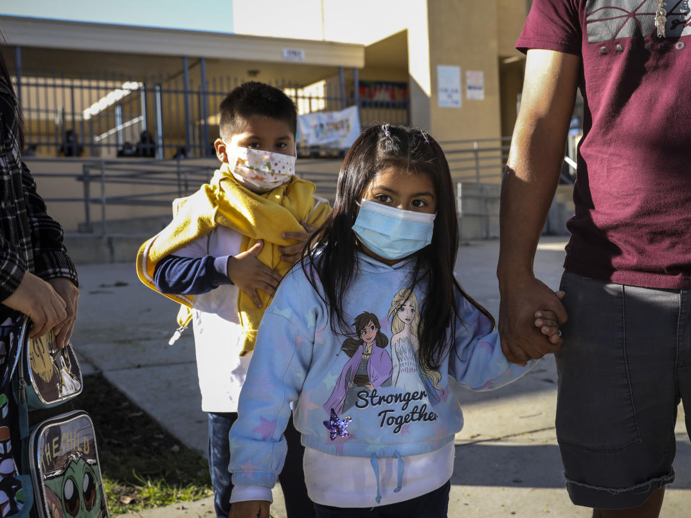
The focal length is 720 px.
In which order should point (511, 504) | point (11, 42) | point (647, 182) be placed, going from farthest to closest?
point (11, 42)
point (511, 504)
point (647, 182)

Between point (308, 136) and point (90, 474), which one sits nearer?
point (90, 474)

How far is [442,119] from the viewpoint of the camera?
52.4 ft

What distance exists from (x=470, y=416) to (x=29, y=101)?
1276 centimetres

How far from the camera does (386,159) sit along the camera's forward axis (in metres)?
1.71

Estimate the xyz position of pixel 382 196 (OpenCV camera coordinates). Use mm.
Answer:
(87, -147, 1712)

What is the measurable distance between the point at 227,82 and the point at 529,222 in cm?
1594

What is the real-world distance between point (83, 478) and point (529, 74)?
4.54 ft

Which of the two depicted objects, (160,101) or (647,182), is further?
(160,101)

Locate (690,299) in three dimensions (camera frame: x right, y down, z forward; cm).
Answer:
(72, 9, 149)

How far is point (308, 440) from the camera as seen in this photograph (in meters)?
1.65

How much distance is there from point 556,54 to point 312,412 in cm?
100

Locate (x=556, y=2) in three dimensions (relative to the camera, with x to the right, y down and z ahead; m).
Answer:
(0.49, -0.59, 1.65)

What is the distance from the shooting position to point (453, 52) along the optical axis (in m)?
15.8

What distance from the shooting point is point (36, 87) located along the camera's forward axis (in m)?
12.8

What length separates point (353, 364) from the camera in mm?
1644

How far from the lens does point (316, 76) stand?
690 inches

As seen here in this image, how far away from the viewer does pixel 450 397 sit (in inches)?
67.1

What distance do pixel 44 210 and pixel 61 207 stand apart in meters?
12.4

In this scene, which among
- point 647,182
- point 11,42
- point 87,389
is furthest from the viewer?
point 11,42

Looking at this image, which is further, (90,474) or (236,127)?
(236,127)

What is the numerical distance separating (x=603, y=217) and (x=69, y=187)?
43.5 feet

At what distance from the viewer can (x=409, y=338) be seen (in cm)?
169
